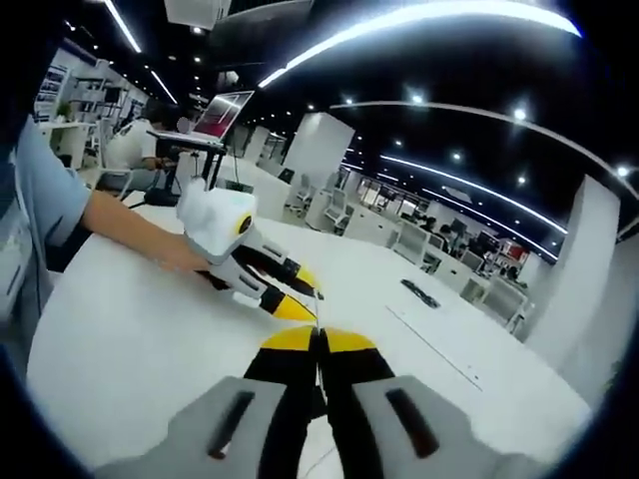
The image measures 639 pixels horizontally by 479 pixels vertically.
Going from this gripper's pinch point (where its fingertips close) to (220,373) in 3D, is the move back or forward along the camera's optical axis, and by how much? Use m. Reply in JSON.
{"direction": "forward", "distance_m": 0.030}

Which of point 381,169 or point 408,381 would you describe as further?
point 381,169

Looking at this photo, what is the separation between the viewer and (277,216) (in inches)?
96.70

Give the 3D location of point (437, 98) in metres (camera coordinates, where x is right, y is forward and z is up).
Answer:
(1.811, 2.301, 2.129)

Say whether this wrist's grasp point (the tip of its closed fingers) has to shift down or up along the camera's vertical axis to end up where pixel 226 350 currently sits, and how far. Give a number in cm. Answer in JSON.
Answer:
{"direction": "down", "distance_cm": 6.6}

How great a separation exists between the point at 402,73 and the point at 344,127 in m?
2.759

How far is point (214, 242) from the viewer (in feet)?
0.615

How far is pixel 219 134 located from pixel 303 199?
156.42 inches

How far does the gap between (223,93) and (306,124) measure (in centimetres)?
460.7

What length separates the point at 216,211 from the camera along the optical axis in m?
0.181

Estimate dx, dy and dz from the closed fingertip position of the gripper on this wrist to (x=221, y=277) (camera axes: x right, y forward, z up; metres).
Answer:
(-0.118, 0.083, 0.012)

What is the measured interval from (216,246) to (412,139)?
514.3 cm

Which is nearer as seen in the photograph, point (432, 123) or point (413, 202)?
point (432, 123)

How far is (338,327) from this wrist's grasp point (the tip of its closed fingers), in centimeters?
20.9

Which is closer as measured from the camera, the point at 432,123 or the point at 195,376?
the point at 195,376

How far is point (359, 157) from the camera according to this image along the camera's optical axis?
5.572m

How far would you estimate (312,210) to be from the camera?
4119 mm

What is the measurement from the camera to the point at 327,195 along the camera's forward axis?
393.3cm

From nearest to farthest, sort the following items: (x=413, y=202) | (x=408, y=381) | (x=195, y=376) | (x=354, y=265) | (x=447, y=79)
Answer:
(x=408, y=381)
(x=195, y=376)
(x=354, y=265)
(x=447, y=79)
(x=413, y=202)

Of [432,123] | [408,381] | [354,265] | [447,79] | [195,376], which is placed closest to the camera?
[408,381]

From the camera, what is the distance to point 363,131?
513.2cm

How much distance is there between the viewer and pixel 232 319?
237 millimetres

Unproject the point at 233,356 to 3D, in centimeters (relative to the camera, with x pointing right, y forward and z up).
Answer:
(-9.1, 18.6, -12.6)

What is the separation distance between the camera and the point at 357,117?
14.901 feet

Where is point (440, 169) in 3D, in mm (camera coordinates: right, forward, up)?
(3080, 4479, 1744)

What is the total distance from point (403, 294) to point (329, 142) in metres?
4.960

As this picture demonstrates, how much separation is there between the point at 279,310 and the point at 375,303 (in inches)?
11.47
